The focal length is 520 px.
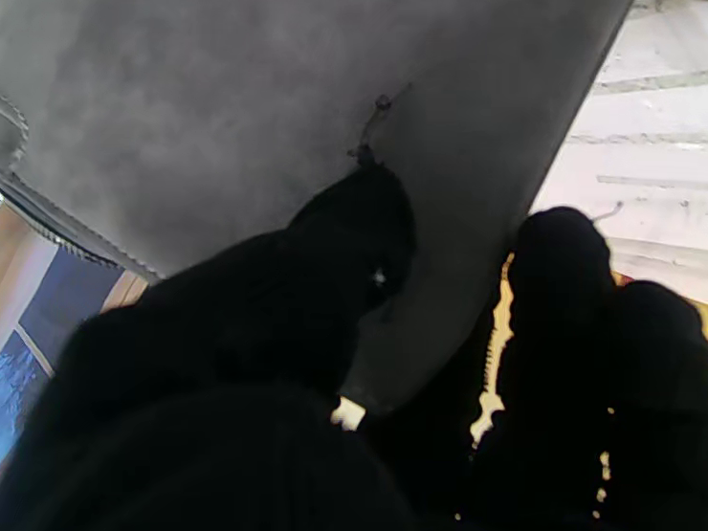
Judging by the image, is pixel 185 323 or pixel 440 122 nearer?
pixel 185 323

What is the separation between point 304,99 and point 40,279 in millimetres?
1007

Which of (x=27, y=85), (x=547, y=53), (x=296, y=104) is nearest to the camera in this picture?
(x=547, y=53)

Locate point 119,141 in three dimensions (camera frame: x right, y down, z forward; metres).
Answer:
(-0.072, -0.038, 0.161)

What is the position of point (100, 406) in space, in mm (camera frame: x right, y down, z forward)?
(-30, 17, 63)

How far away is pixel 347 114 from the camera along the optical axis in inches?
5.33

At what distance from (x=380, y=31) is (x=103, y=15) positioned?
9.2cm

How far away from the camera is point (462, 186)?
126 millimetres

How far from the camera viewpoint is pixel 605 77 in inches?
9.39

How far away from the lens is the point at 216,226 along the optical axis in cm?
14.8

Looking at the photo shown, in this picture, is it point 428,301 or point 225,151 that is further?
point 225,151

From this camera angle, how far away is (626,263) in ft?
1.57

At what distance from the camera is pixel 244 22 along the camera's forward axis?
14.6cm

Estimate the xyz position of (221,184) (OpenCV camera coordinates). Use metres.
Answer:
(-0.037, -0.023, 0.148)

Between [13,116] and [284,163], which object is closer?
[284,163]

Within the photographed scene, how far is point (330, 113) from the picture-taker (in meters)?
0.14

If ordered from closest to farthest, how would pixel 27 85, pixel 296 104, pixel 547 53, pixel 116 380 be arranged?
pixel 116 380
pixel 547 53
pixel 296 104
pixel 27 85

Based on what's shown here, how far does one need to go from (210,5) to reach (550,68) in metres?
0.10

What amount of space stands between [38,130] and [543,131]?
15.7 cm

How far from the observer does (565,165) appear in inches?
13.68

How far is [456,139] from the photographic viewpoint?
0.13m

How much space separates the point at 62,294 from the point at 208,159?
901mm

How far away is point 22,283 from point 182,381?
1.11 m
